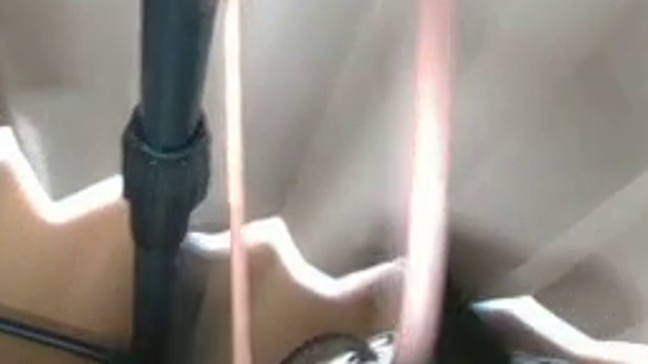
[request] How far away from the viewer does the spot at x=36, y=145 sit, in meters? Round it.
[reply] Roughly 1.00 meters.
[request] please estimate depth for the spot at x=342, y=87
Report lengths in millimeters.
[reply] Estimated at 838 millimeters.
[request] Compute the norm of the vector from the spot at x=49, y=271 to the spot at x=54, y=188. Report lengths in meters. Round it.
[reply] Somewhere around 0.11 meters.
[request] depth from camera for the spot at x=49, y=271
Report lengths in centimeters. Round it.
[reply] It's about 100 centimeters away.
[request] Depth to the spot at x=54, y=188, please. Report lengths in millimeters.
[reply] That's 1036 millimeters.
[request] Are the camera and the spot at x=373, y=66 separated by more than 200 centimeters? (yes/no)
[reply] No.
